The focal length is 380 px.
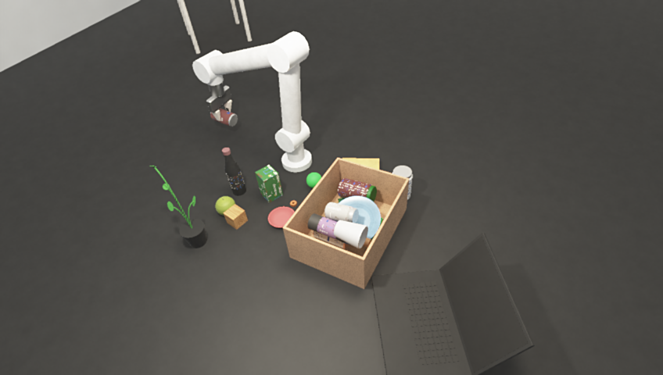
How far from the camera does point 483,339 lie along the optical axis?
1.067 meters

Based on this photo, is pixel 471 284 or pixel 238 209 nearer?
pixel 471 284

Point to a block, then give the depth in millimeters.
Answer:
(235, 216), 1492 millimeters

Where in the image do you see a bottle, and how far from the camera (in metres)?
(234,173), 1.572 metres

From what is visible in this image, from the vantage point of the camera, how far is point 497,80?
2.194 m

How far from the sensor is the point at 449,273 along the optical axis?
1.266 meters

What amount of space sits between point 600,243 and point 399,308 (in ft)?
2.539

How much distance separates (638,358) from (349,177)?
3.491 feet

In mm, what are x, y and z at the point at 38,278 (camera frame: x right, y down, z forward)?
(-1083, 337, 1418)

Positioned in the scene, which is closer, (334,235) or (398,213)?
(334,235)

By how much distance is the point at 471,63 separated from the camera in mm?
2351

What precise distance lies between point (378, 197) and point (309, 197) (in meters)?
0.316

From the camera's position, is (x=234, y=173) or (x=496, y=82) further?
(x=496, y=82)

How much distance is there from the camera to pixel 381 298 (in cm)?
125.4

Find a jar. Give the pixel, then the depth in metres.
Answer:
(356, 189), 1.481 metres

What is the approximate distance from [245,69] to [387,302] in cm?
104.1

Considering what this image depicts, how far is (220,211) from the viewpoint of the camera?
153.9cm

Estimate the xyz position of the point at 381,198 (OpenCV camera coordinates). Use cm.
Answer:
(20.2, 4.6, 155.8)

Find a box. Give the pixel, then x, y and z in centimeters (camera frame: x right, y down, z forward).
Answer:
(269, 183), at (-25.2, -1.7, 155.2)

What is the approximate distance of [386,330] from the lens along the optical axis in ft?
3.859

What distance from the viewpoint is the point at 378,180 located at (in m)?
1.496
